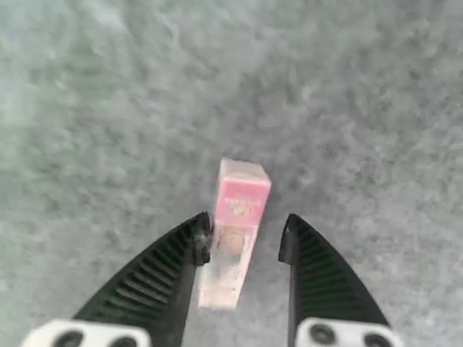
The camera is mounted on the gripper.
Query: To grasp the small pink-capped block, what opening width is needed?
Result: 1.5 cm or so.
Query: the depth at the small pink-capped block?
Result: It's 10.2 cm away.
